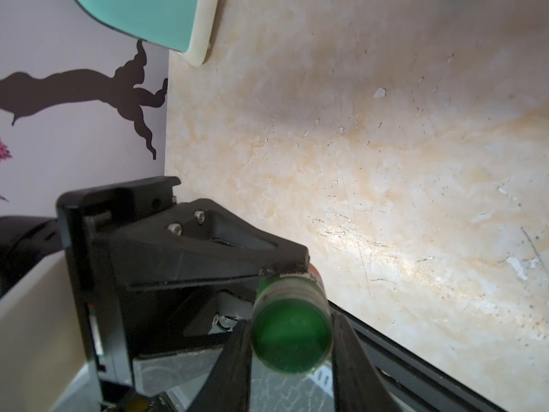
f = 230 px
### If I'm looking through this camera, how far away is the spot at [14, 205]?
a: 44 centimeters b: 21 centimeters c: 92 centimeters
a

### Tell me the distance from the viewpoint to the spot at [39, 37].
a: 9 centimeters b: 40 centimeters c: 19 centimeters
b

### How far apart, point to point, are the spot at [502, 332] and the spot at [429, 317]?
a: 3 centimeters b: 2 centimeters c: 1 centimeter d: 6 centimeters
d

